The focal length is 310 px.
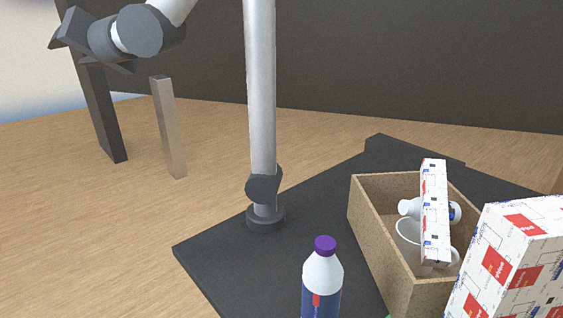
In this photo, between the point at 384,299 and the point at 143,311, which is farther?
the point at 143,311

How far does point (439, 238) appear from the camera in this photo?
1.664 ft

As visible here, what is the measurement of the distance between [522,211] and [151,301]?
63.05 inches

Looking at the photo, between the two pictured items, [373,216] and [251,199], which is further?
[251,199]

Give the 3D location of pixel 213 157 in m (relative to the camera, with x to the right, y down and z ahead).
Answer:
(-0.610, -0.015, 2.803)

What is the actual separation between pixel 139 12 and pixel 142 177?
2303mm

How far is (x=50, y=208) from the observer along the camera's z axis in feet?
7.078

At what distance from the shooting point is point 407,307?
46.7 cm

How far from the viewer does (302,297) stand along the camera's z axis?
1.586ft

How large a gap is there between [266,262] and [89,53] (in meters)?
0.504

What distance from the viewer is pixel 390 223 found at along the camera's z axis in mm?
734

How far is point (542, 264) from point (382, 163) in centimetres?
68.5

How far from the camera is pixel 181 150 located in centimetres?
240.1

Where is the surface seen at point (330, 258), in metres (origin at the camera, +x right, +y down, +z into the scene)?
(0.069, 0.139, 0.437)

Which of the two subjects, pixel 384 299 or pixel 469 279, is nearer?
pixel 469 279

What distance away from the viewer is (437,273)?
60.5 centimetres

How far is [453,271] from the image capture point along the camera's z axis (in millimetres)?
608
